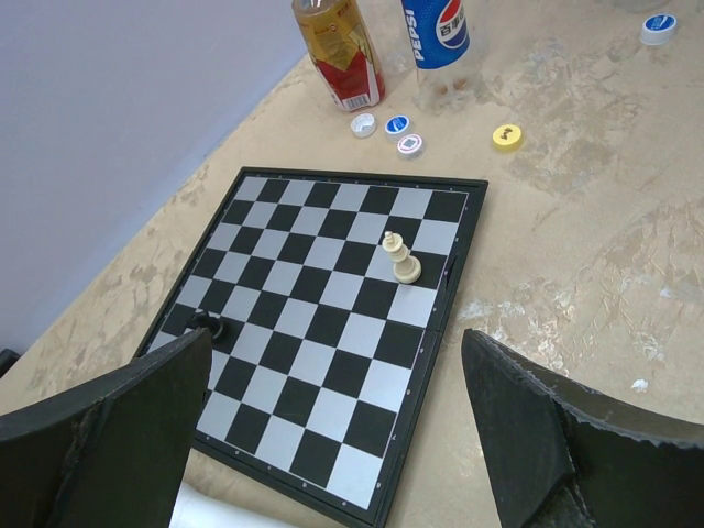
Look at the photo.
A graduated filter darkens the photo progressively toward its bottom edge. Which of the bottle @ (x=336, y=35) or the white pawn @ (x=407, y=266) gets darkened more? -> The white pawn
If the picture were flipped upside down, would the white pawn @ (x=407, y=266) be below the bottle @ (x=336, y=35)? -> No
